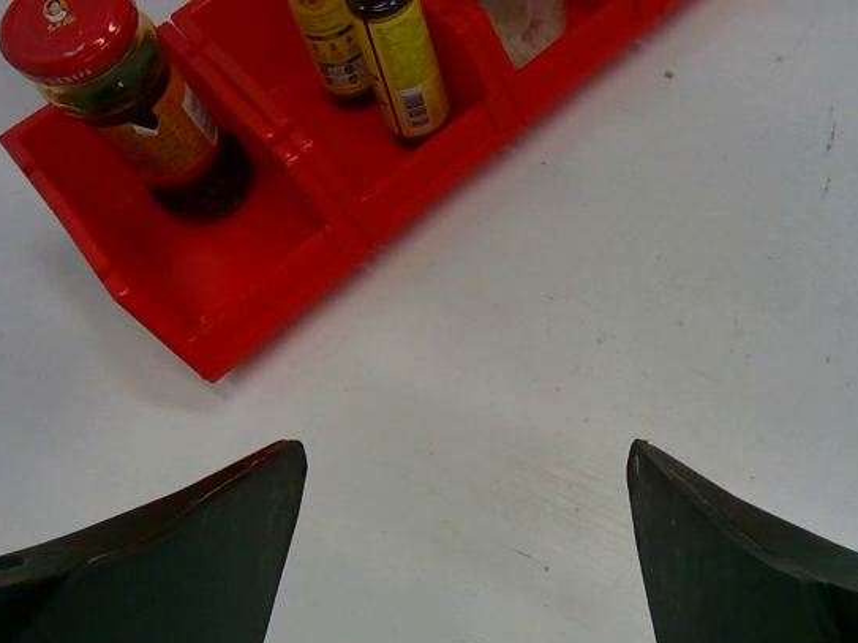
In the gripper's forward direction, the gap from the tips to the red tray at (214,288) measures 22 cm.
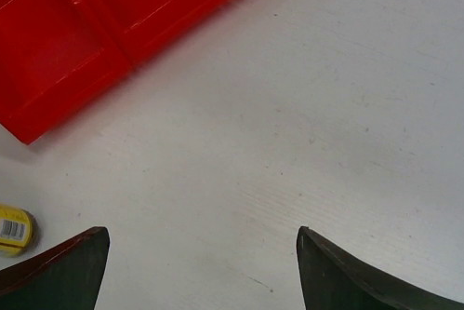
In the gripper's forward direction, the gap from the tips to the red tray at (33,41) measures 28 cm.
